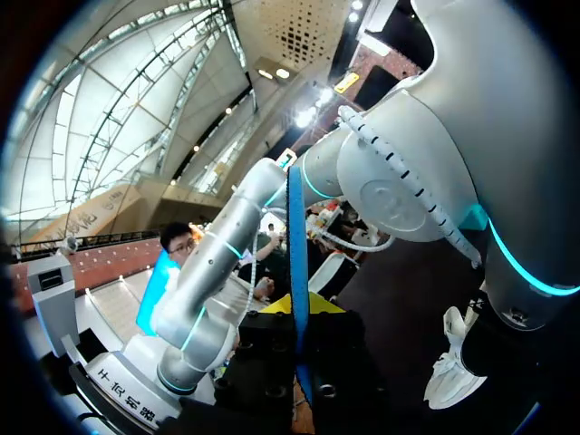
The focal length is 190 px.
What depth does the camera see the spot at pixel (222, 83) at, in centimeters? 400.6 centimeters.
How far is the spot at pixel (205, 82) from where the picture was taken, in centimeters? 347.5 centimeters.
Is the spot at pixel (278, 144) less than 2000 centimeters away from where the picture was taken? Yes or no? Yes.
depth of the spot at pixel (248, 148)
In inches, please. 254.1 inches.
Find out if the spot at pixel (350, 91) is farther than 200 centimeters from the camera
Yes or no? Yes.
